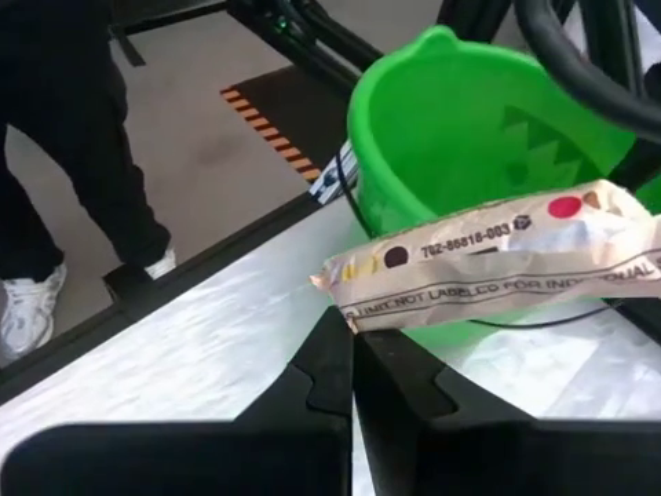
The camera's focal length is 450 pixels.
quick q: pixel (207, 109) farther from cam than pixel (397, 354)? Answer: yep
Pixel (11, 412) closer than pixel (306, 197)? Answer: yep
Tell me the distance from the camera to the tan packet @ (512, 255). Report lengths in cm. Spell it out. Answer 'null' if you can't see it. Answer: nine centimetres
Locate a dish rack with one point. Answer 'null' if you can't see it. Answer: null
